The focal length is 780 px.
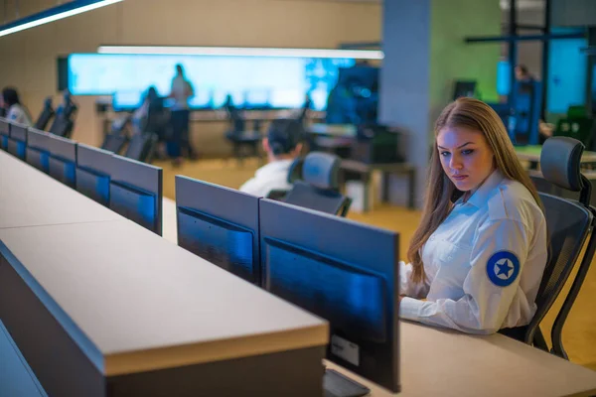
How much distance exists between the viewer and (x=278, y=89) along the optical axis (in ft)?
49.0

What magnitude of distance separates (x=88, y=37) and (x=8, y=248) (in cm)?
1213

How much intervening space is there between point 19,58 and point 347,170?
650cm

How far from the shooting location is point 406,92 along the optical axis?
26.4 feet

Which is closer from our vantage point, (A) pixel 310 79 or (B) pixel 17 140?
(B) pixel 17 140

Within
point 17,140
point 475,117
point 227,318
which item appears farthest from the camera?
point 17,140

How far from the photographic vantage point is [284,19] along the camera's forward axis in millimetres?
14523

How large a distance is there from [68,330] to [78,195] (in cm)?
156

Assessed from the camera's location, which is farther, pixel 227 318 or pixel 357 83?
pixel 357 83

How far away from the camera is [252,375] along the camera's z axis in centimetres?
117

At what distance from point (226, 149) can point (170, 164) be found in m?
1.97

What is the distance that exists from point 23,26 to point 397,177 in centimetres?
450

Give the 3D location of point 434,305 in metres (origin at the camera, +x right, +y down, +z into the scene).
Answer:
(0.35, 0.27, 2.00)

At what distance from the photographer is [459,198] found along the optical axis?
7.61 ft

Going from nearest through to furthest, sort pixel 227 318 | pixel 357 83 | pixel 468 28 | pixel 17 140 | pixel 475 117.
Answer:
pixel 227 318 < pixel 475 117 < pixel 17 140 < pixel 468 28 < pixel 357 83

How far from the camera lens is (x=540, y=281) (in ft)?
7.13

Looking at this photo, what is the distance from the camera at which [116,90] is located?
13320mm

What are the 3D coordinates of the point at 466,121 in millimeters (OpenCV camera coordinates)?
(453, -207, 2104)

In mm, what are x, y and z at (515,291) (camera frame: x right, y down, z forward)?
(552, 236, 1990)

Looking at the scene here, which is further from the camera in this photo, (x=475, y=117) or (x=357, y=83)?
(x=357, y=83)

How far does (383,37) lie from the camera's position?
8359mm

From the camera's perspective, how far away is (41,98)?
13.0m

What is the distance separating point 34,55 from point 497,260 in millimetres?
12221
